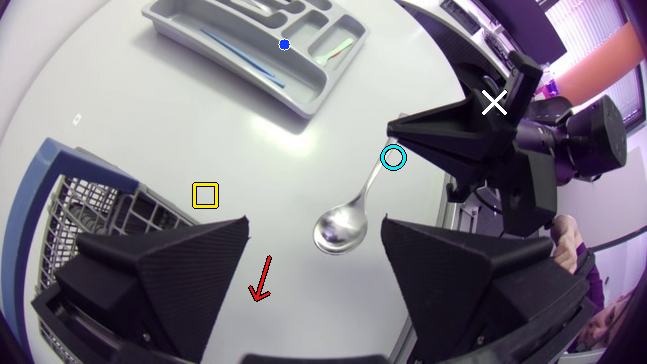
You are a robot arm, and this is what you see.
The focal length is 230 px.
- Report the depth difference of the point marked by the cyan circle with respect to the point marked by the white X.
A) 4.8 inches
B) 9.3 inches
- B
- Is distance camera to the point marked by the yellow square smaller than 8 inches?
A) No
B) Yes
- A
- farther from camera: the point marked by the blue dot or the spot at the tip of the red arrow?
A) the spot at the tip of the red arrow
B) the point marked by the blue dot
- B
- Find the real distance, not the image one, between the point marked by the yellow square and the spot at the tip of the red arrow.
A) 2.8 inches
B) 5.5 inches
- B
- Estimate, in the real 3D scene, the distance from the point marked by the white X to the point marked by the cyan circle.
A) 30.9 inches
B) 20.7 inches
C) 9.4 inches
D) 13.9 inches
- C
